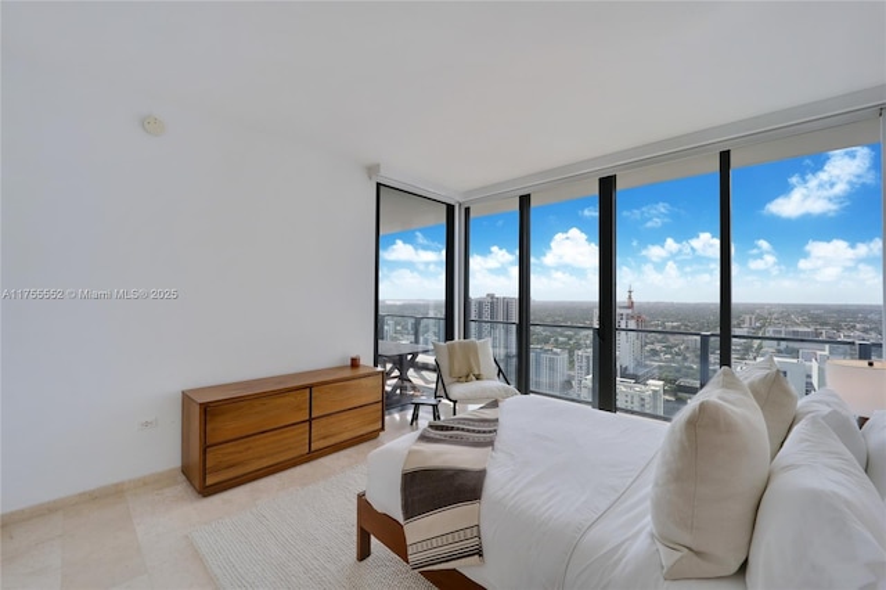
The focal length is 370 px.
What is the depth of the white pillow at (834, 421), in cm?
135.2
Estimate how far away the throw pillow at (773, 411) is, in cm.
144.0
